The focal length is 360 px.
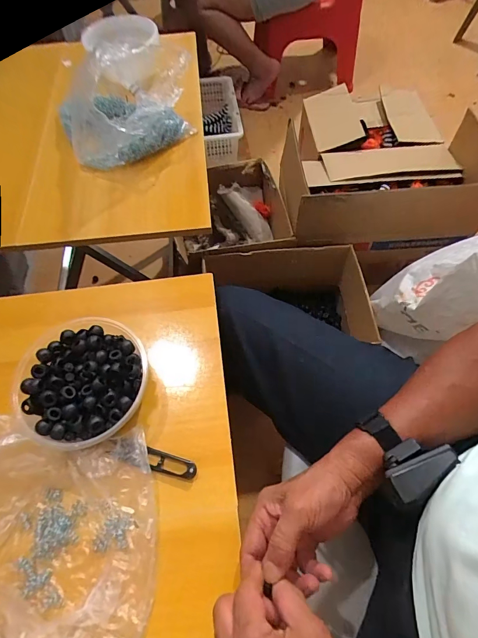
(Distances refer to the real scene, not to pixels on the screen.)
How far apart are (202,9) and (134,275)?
95.6cm

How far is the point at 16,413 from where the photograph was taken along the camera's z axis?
40.5 centimetres

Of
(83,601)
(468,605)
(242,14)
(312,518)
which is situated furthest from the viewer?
(242,14)

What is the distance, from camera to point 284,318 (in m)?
0.513

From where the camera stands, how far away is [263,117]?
151.6cm

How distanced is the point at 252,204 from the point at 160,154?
43.2 cm

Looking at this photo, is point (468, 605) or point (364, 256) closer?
point (468, 605)

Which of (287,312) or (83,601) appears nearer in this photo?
(83,601)

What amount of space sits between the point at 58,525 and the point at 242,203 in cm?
84.8

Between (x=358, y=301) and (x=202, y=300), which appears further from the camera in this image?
(x=358, y=301)

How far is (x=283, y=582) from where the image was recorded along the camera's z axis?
30.1cm

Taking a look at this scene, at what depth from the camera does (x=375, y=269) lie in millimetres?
991

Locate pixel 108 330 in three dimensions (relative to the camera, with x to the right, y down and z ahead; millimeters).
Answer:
(-156, 14, 431)

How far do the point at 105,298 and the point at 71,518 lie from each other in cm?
26.2

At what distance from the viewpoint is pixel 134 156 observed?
0.607m

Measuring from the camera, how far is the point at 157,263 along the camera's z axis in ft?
3.676

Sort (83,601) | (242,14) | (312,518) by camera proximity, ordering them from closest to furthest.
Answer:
(312,518)
(83,601)
(242,14)

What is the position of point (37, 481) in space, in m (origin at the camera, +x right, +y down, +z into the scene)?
(-0.214, 0.173, 0.384)

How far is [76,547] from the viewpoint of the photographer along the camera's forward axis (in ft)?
1.191

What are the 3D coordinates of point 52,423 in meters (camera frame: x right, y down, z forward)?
(-0.194, 0.109, 0.377)

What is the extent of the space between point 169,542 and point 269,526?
0.106m

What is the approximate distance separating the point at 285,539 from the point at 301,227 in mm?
702

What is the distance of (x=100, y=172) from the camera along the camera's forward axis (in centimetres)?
61.2
